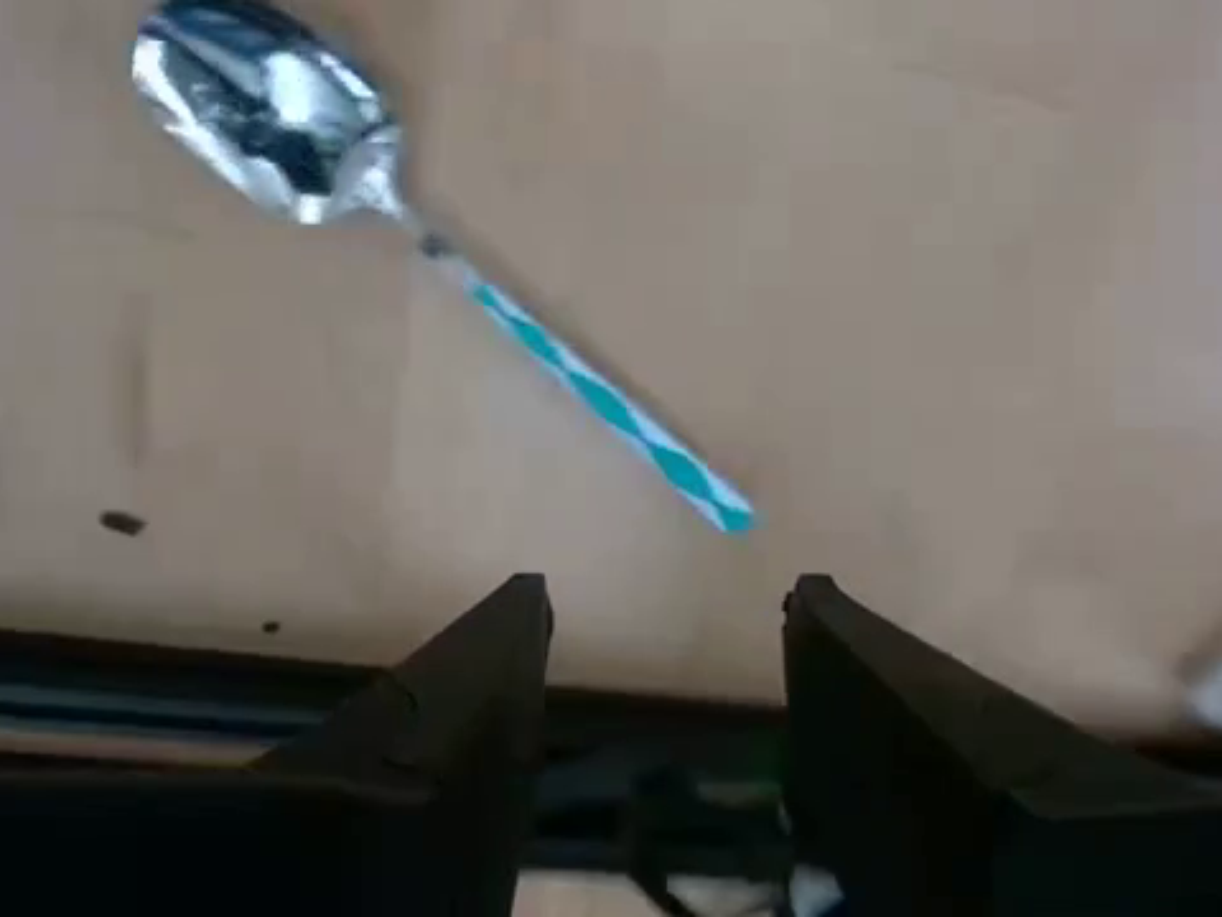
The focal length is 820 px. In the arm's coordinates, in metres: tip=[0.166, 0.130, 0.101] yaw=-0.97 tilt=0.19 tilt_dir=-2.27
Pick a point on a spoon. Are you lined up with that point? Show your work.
Spoon: pixel (260, 98)
Going straight down, the gripper lands at: (612, 318)
Error right in the image ≈ -0.072 m
Error up in the image ≈ 0.051 m
Image right, in the arm's axes = (cos(yaw), sin(yaw)) = (cos(-0.97), sin(-0.97)) = (0.565, -0.825)
Image up, in the arm's axes = (-sin(yaw), cos(yaw)) = (0.825, 0.565)
Move = error right × image right + error up × image up = -0.072 × (0.565, -0.825) + 0.051 × (0.825, 0.565) = (0.001, 0.088) m
Goal = tip + move = (0.166, 0.130) + (0.001, 0.088) = (0.167, 0.218) m
Length of the move = √(0.001² + 0.088²) = 0.088 m
Lined up (within 0.02 m)? 0.088 ≥ 0.02, so no
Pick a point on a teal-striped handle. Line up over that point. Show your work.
Teal-striped handle: pixel (701, 485)
Going straight down, the gripper lands at: (612, 318)
Error right in the image ≈ 0.025 m
Error up in the image ≈ -0.047 m
Image right, in the arm's axes = (cos(yaw), sin(yaw)) = (cos(-0.97), sin(-0.97)) = (0.565, -0.825)
Image up, in the arm's axes = (-sin(yaw), cos(yaw)) = (0.825, 0.565)
Move = error right × image right + error up × image up = 0.025 × (0.565, -0.825) + (-0.047) × (0.825, 0.565) = (-0.025, -0.047) m
Goal = tip + move = (0.166, 0.130) + (-0.025, -0.047) = (0.141, 0.083) m
Length of the move = √((-0.025)² + (-0.047)²) = 0.053 m
Lined up before the move (within 0.02 m)? 0.053 ≥ 0.02, so no
